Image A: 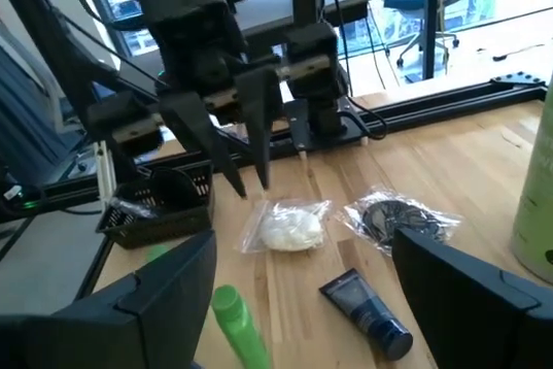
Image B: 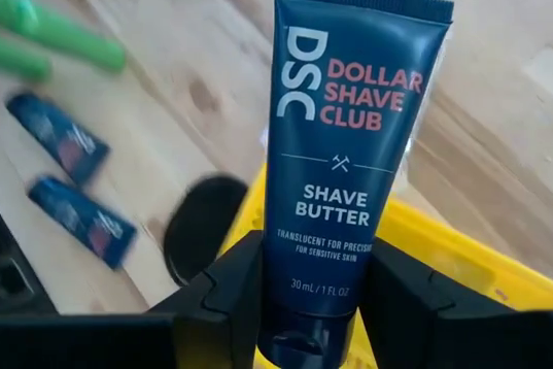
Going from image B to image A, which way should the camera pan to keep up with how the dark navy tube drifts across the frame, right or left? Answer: right
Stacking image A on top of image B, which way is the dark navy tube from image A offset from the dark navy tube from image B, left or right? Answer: right
